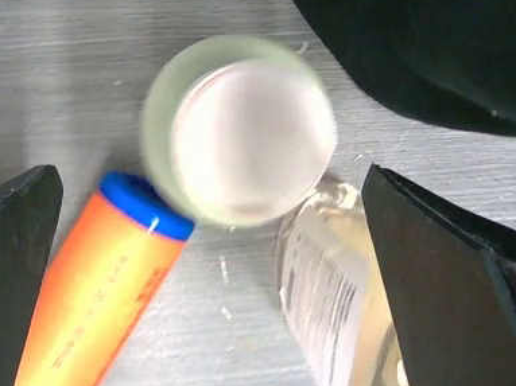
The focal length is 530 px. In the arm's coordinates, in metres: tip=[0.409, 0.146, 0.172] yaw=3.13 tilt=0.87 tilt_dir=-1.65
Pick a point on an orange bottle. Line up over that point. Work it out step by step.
Orange bottle: pixel (121, 248)
Spot straight below the gripper: (209, 178)
Offset right in the image: about -0.035 m
Offset up in the image: about -0.045 m
Image right, in the arm's axes = (cos(yaw), sin(yaw)) = (cos(3.13), sin(3.13)) = (-1.000, 0.012)
Image up, in the arm's axes = (-sin(yaw), cos(yaw)) = (-0.012, -1.000)
Move = offset right * image right + offset up * image up = -0.035 * (-1.000, 0.012) + (-0.045) * (-0.012, -1.000) = (0.036, 0.045) m
Goal = tip + move = (0.409, 0.146) + (0.036, 0.045) = (0.445, 0.191) m
Length of the move = sqrt(0.036^2 + 0.045^2) = 0.058 m
Lined up already (within 0.02 m)? 0.058 >= 0.02, so no
